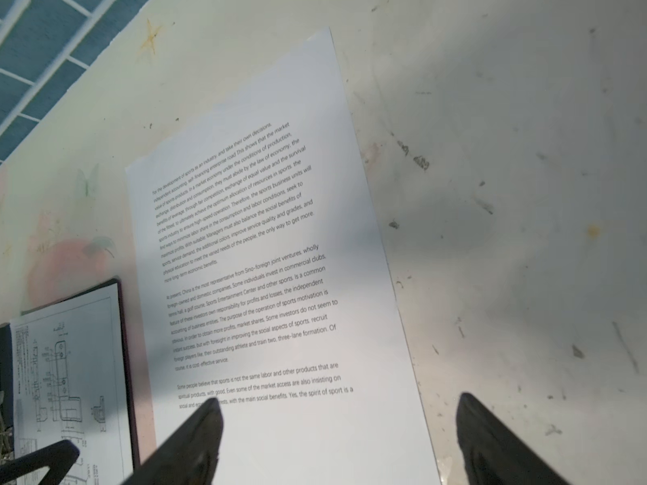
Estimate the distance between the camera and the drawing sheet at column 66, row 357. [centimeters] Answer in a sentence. From the lens, the drawing sheet at column 66, row 357 is about 27.6cm away.
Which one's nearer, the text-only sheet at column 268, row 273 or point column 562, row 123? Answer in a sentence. For the text-only sheet at column 268, row 273 versus point column 562, row 123, closer to the camera is point column 562, row 123.
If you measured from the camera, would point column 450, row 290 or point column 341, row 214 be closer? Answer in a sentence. When point column 450, row 290 and point column 341, row 214 are compared by distance to the camera, the closer is point column 450, row 290.
